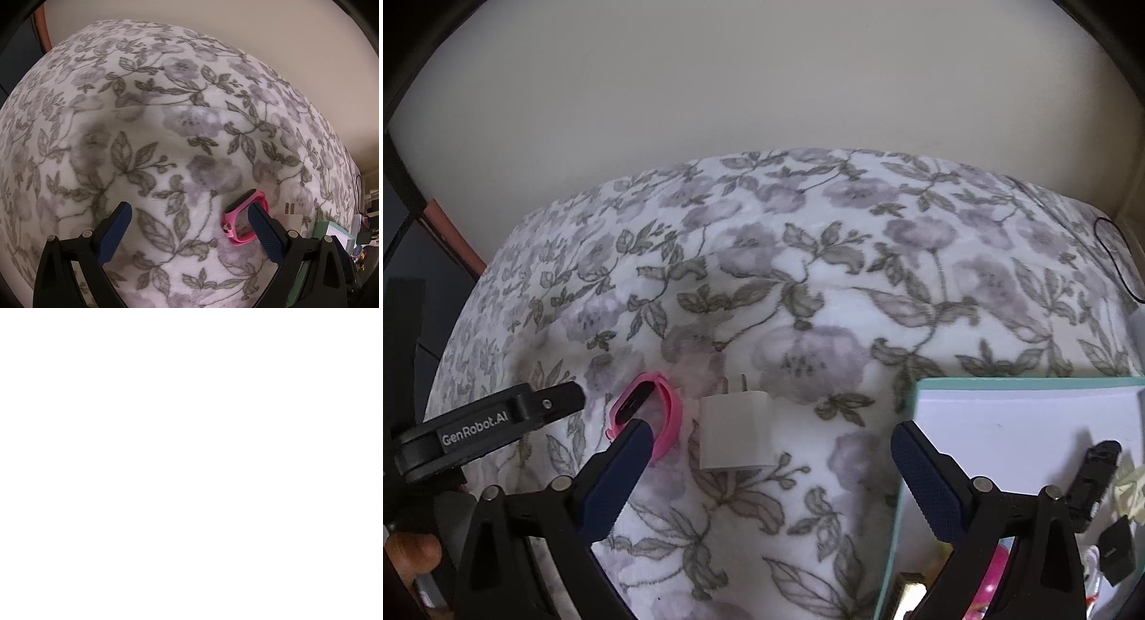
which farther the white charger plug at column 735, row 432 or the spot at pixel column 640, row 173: The spot at pixel column 640, row 173
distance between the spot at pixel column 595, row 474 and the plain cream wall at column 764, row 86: 41.2 cm
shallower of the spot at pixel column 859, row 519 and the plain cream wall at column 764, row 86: The spot at pixel column 859, row 519
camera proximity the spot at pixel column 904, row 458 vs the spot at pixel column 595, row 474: The spot at pixel column 595, row 474
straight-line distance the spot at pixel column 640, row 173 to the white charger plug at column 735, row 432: 45.8 cm
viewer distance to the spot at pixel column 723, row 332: 21.3 cm
